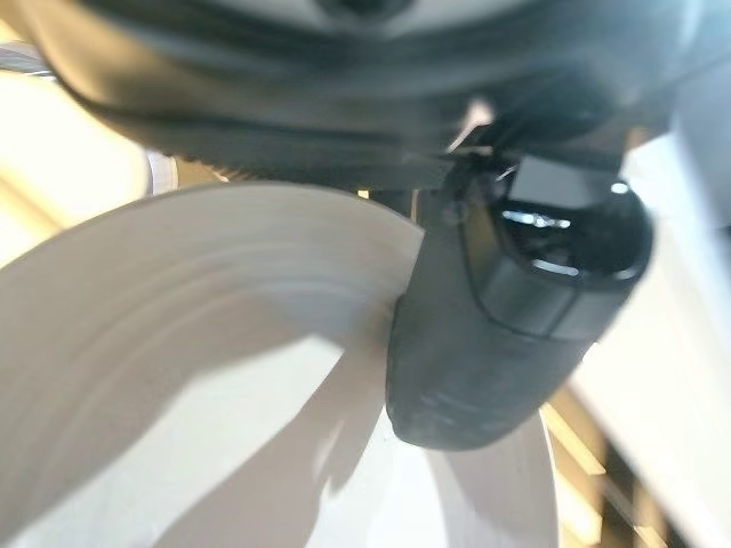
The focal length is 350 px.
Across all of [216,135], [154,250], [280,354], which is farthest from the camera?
[280,354]

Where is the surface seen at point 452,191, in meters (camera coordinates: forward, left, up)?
(0.051, -0.011, 0.014)

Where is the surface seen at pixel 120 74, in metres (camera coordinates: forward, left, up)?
(0.051, 0.039, 0.032)

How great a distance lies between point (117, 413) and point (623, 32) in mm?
130

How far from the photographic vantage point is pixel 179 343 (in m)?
0.10

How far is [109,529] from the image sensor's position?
8.4cm

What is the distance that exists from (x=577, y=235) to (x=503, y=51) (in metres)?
0.03

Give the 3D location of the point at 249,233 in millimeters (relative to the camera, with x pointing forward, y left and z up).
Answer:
(75, 29, 12)

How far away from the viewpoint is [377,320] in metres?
0.10

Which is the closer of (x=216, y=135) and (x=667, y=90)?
(x=216, y=135)

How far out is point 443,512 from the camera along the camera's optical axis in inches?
4.33

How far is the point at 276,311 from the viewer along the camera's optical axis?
0.10 metres

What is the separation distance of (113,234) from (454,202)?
0.07 m

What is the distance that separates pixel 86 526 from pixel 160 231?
75 mm

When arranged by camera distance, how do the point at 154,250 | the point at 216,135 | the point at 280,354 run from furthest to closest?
the point at 280,354 > the point at 154,250 > the point at 216,135

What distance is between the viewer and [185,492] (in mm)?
99

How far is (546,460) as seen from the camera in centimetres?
11.7

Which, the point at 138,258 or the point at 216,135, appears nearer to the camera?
the point at 216,135

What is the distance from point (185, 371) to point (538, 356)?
102 millimetres

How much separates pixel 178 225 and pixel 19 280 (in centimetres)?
3.8

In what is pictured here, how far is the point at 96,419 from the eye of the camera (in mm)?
88

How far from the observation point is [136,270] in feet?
0.27

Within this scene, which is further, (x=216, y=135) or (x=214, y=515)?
(x=214, y=515)
